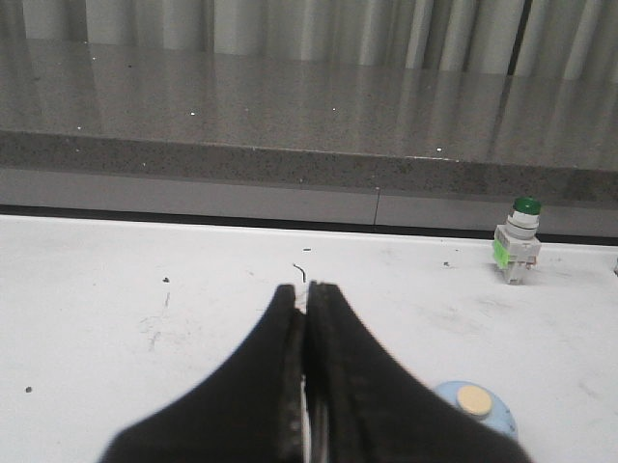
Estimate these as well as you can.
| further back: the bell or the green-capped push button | the green-capped push button |
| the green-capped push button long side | 8.4 cm |
